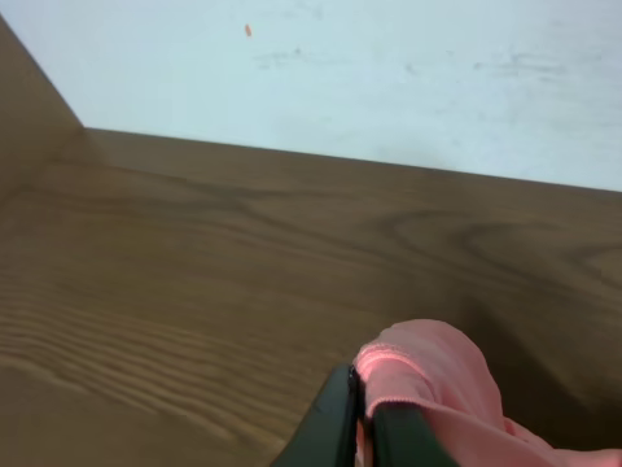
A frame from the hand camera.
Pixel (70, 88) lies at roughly 650mm from the camera.
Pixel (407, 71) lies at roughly 429mm from the camera.
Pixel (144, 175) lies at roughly 609mm from the camera.
